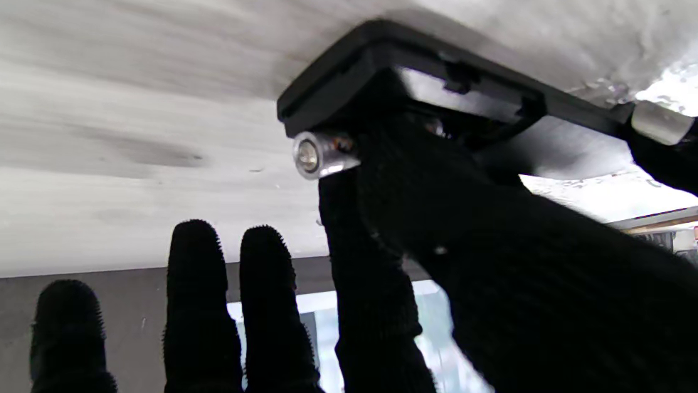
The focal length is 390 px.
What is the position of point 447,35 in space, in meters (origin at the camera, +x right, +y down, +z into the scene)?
(0.018, -0.031, 0.078)

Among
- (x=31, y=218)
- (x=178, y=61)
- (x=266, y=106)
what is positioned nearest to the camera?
(x=178, y=61)

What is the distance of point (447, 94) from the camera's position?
0.079 metres

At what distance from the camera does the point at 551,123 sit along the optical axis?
0.101m

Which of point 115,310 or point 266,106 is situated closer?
point 266,106

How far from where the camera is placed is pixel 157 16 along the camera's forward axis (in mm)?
60

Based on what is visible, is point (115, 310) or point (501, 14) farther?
point (115, 310)

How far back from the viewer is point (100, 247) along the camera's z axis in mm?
237

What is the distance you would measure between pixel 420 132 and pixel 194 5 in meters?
0.045

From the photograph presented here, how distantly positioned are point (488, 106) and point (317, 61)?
3.8 centimetres

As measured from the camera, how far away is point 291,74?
0.081 metres

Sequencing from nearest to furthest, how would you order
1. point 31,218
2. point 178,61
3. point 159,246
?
point 178,61
point 31,218
point 159,246

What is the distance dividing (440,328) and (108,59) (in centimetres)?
76.2

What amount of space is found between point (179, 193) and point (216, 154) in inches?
1.71

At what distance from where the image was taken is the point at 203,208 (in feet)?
0.592

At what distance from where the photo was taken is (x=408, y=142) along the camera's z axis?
76 millimetres

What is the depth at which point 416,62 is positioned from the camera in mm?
71

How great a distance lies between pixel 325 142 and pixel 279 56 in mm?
19

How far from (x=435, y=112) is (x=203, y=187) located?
0.102 m

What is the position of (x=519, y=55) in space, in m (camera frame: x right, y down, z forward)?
(0.037, -0.031, 0.092)

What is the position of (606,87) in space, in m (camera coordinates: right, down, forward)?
(0.074, -0.031, 0.122)

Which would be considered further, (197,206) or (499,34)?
(197,206)

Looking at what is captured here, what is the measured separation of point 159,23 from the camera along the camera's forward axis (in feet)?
0.202
